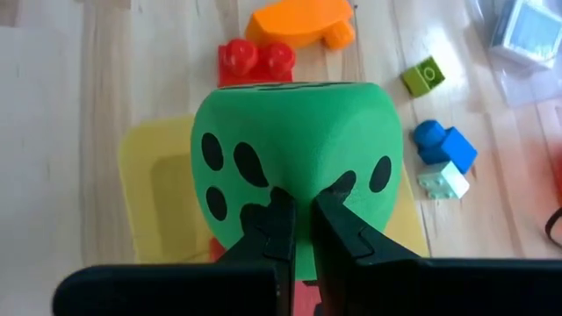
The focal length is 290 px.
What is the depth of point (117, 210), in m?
0.207
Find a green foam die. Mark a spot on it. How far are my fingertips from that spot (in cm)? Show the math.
Where the fingertips would meet: pixel (307, 205), depth ≈ 10.9 cm
Green foam die: pixel (299, 140), depth ≈ 9.5 cm
Ahead = object depth - fingertip depth = 9.5 - 10.9 = -1.4 cm
Right of the fingertips ≈ -0.4 cm
Down from the fingertips ≈ -2.4 cm
Distance = sqrt(ahead^2 + right^2 + down^2) = sqrt((-1.4)^2 + (-0.4)^2 + (-2.4)^2) = 2.8 cm
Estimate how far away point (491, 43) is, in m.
0.367
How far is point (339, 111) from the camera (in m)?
0.099
